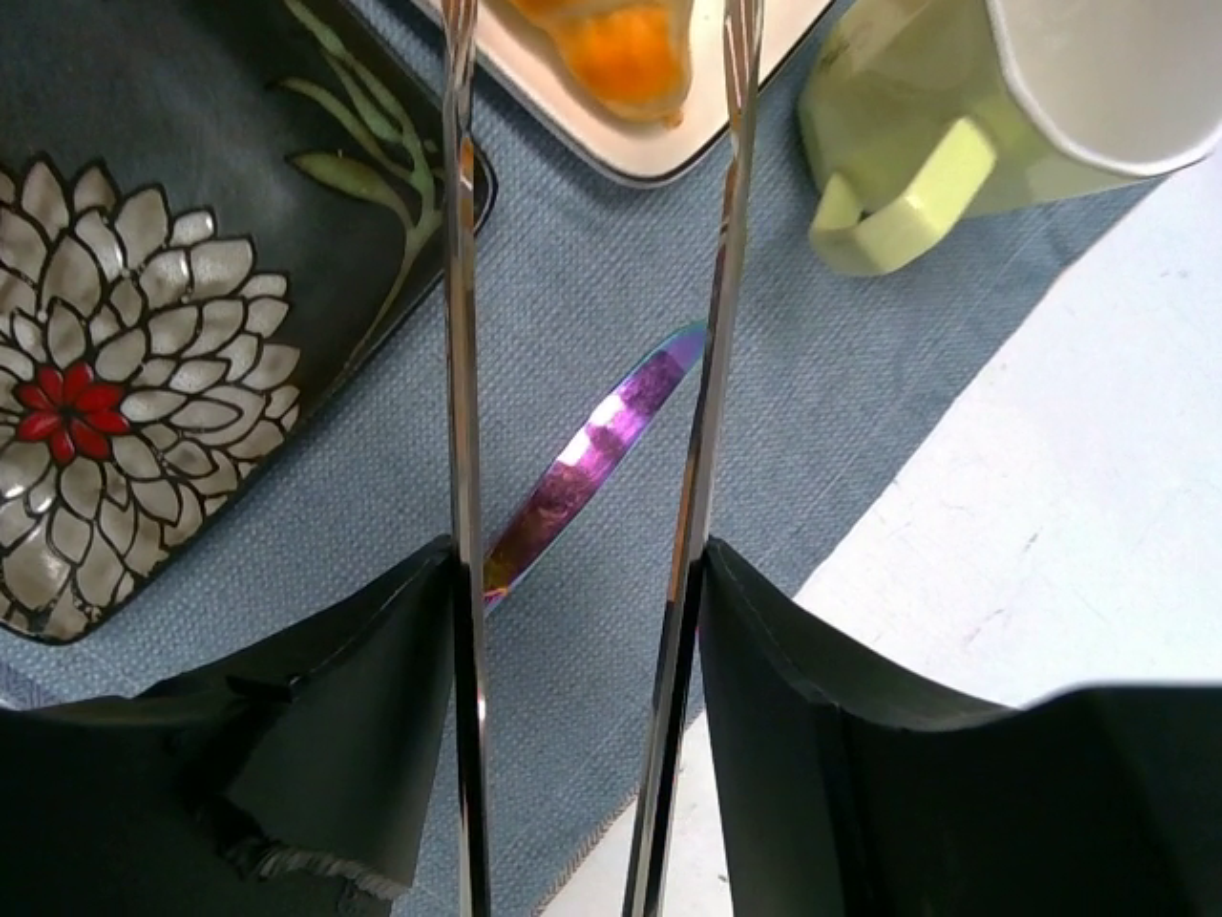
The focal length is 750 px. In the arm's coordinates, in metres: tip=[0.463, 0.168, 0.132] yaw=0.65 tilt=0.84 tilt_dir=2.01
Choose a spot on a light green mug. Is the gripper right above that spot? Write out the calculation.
Light green mug: at (948, 109)
Spot straight below the gripper: (518, 495)
Offset right in the picture ≈ 0.094 m
Offset up in the picture ≈ 0.103 m
Picture right, in the arm's axes = (cos(yaw), sin(yaw)) = (cos(0.65), sin(0.65)) = (0.796, 0.605)
Picture up, in the arm's axes = (-sin(yaw), cos(yaw)) = (-0.605, 0.796)
Move = offset right × picture right + offset up × picture up = 0.094 × (0.796, 0.605) + 0.103 × (-0.605, 0.796) = (0.013, 0.139) m
Goal = tip + move = (0.463, 0.168) + (0.013, 0.139) = (0.476, 0.307) m
Length of the move = √(0.013² + 0.139²) = 0.140 m
Lined up (within 0.02 m)? 0.140 ≥ 0.02, so no
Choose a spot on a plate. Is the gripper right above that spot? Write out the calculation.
Plate: at (222, 191)
Spot straight below the gripper: (518, 495)
Offset right in the picture ≈ -0.089 m
Offset up in the picture ≈ 0.093 m
Picture right, in the arm's axes = (cos(yaw), sin(yaw)) = (cos(0.65), sin(0.65)) = (0.796, 0.605)
Picture up, in the arm's axes = (-sin(yaw), cos(yaw)) = (-0.605, 0.796)
Move = offset right × picture right + offset up × picture up = -0.089 × (0.796, 0.605) + 0.093 × (-0.605, 0.796) = (-0.127, 0.020) m
Goal = tip + move = (0.463, 0.168) + (-0.127, 0.020) = (0.336, 0.188) m
Length of the move = √((-0.127)² + 0.020²) = 0.129 m
Lined up (within 0.02 m)? 0.129 ≥ 0.02, so no
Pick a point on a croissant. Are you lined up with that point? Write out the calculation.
Croissant: at (625, 48)
Spot straight below the gripper: (518, 495)
Offset right in the picture ≈ 0.024 m
Offset up in the picture ≈ 0.129 m
Picture right, in the arm's axes = (cos(yaw), sin(yaw)) = (cos(0.65), sin(0.65)) = (0.796, 0.605)
Picture up, in the arm's axes = (-sin(yaw), cos(yaw)) = (-0.605, 0.796)
Move = offset right × picture right + offset up × picture up = 0.024 × (0.796, 0.605) + 0.129 × (-0.605, 0.796) = (-0.059, 0.117) m
Goal = tip + move = (0.463, 0.168) + (-0.059, 0.117) = (0.404, 0.285) m
Length of the move = √((-0.059)² + 0.117²) = 0.131 m
Lined up (within 0.02 m)? 0.131 ≥ 0.02, so no
